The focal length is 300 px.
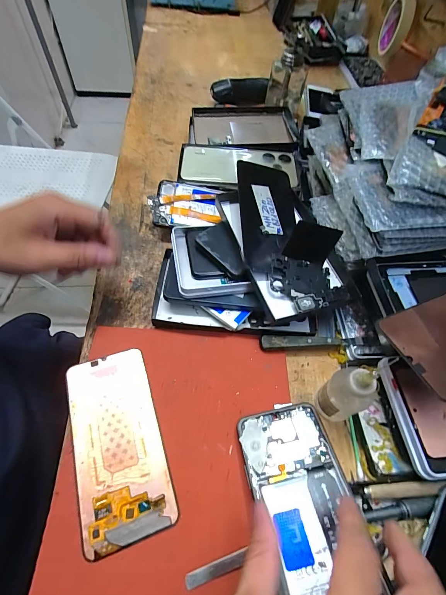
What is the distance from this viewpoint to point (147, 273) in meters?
0.366

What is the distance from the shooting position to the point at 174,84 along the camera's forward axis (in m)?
0.617

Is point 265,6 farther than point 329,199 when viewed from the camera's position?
Yes

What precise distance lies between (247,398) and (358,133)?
290mm

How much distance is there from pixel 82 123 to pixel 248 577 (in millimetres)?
1989

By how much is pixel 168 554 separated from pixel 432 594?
0.172 m

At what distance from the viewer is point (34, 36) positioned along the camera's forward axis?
1293mm

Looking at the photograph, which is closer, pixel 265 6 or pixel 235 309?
pixel 235 309

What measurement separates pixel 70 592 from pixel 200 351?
0.202 meters

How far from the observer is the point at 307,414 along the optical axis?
0.277 metres

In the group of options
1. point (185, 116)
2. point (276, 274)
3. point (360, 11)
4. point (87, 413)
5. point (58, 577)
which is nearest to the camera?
point (58, 577)

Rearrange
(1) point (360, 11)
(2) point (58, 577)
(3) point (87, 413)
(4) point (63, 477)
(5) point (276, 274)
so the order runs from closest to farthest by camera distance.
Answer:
(2) point (58, 577), (4) point (63, 477), (3) point (87, 413), (5) point (276, 274), (1) point (360, 11)

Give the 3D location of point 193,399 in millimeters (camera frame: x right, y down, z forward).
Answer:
(-29, 100, 290)

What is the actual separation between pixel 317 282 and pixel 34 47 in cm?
175.7

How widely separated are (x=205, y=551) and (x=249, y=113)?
1.923 ft

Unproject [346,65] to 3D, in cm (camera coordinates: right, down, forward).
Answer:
(27.4, -51.5, 65.8)

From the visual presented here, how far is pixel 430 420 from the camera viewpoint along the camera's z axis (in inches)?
9.86

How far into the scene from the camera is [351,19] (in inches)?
27.43

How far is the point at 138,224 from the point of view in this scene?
40.7 cm

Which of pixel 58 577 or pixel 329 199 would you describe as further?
pixel 329 199

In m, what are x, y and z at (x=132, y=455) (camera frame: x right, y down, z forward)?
(-0.079, 0.138, 0.258)

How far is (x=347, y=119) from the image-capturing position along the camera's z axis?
0.330 m

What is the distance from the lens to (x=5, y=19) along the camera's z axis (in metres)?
1.184
